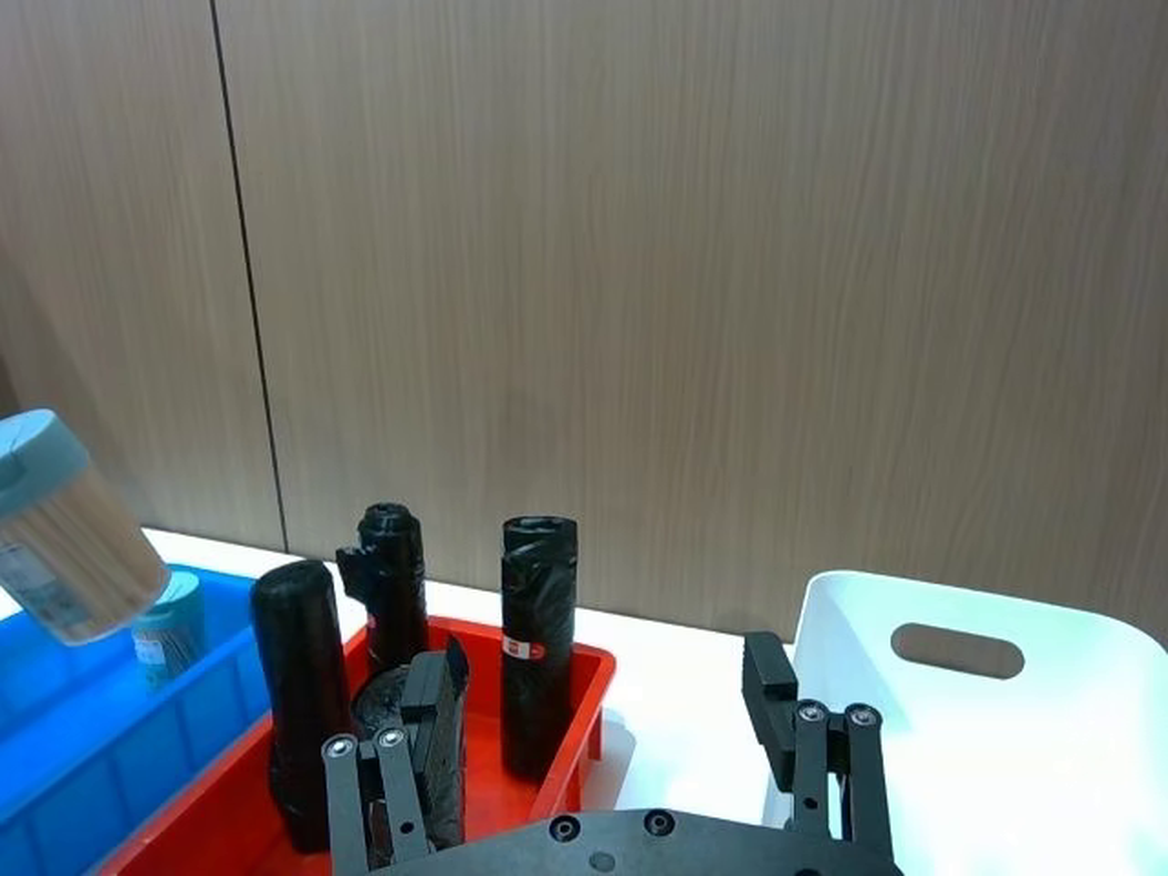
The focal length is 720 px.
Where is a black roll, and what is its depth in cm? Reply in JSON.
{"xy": [537, 542], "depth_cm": 42.1}
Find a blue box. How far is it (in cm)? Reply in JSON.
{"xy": [99, 747], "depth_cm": 38.2}
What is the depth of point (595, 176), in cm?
54.3
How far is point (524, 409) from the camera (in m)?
0.620
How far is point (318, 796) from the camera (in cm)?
38.7
